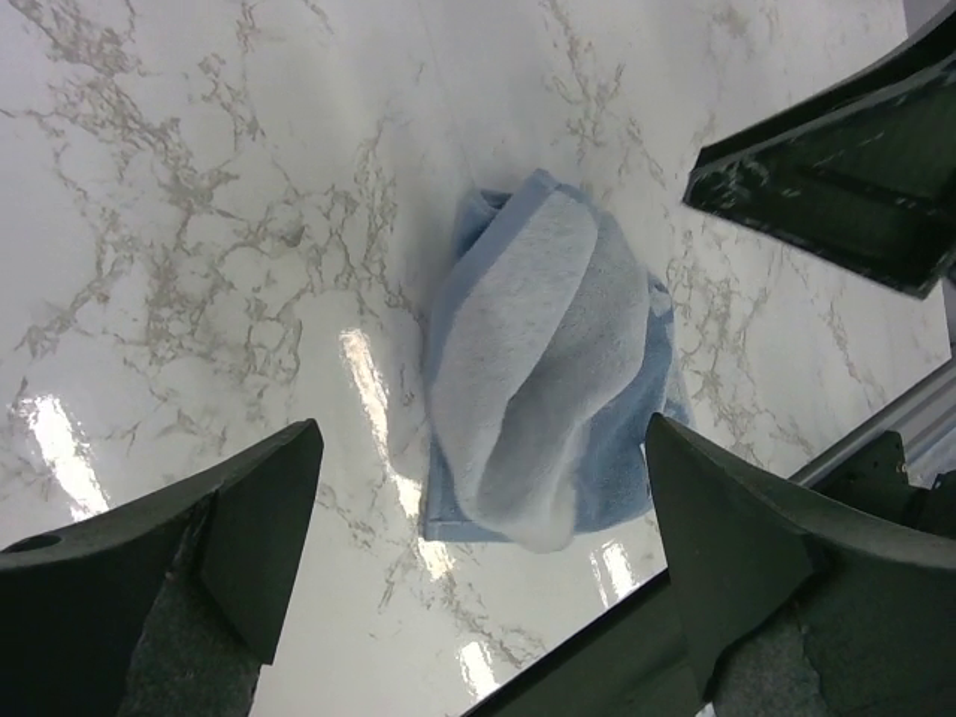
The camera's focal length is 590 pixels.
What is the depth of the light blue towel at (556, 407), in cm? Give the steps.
True span ≈ 21.9 cm
Edge pixels: (555, 549), (559, 184)
Apparent span = √((559 - 555)² + (549 - 184)²) = 365 px
Depth = focal length · true span / apparent span = 590 · 21.9 / 365 = 35.4 cm
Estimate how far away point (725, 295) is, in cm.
45.5
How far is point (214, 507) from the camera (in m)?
0.09
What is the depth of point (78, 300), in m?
0.26
